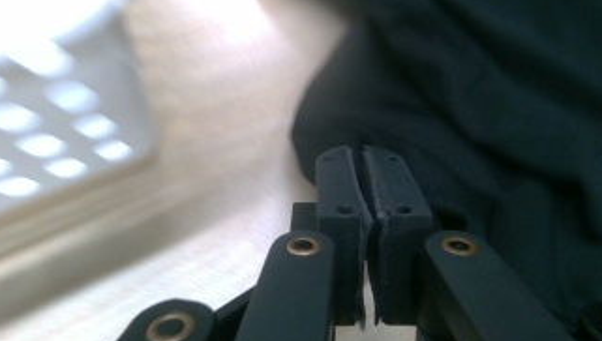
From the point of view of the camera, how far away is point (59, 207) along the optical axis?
0.438 feet

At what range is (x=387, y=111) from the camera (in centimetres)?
16.7

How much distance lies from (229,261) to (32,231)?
62mm

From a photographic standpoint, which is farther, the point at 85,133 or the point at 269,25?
the point at 269,25

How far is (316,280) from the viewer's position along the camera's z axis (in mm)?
64

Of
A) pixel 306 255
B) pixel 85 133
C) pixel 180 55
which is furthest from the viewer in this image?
pixel 180 55

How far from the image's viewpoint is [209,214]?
13.5 cm

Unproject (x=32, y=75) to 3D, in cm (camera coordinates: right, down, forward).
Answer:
(-5.9, -2.1, 9.0)

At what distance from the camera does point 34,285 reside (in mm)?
123

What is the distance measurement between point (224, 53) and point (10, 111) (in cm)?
8.7

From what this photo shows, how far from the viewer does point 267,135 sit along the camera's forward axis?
5.92 inches

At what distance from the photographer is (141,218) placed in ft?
0.437

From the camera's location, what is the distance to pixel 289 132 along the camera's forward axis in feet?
0.492

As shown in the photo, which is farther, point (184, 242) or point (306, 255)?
point (184, 242)

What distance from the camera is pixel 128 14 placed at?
6.87 inches

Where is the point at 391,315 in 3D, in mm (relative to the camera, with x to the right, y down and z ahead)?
(18, 28, 80)

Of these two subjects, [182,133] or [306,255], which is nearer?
[306,255]

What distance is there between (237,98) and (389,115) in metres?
0.062

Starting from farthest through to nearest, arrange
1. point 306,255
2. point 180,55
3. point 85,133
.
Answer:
point 180,55 > point 85,133 > point 306,255

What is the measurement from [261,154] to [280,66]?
42 mm

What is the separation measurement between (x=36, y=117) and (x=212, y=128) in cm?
5.8

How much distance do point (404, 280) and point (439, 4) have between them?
0.520ft

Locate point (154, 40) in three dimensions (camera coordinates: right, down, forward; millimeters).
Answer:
(-60, -54, 168)
